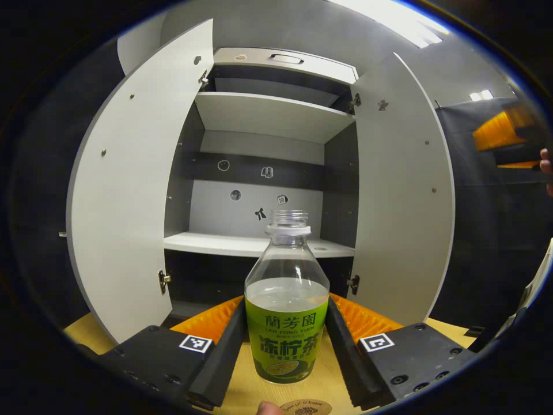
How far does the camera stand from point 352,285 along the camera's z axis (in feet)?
0.850

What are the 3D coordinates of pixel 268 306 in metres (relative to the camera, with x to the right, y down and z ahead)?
(-0.005, 0.067, 0.096)

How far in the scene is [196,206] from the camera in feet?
1.313

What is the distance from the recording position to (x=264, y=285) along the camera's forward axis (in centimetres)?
10.5

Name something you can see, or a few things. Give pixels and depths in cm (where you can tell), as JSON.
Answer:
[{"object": "bottle", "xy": [286, 311], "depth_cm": 9.2}, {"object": "coaster", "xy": [306, 407]}, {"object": "cabinet", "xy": [263, 144], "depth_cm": 43.8}]

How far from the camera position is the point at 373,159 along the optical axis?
0.835 ft

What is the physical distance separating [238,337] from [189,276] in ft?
1.070

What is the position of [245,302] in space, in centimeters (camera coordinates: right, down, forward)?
(-2.5, 8.2, 12.2)

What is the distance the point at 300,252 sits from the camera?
0.114m

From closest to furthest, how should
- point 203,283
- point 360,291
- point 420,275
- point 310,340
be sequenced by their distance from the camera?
point 310,340 < point 420,275 < point 360,291 < point 203,283

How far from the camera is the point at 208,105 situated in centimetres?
31.1

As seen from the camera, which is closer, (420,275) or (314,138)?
(420,275)

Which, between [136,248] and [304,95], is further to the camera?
[304,95]

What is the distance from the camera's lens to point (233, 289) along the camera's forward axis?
34.4 cm

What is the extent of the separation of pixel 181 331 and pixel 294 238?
0.099 metres

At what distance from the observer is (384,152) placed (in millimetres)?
230

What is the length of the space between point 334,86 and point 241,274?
56.5 centimetres

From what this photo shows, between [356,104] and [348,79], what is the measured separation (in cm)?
12.7
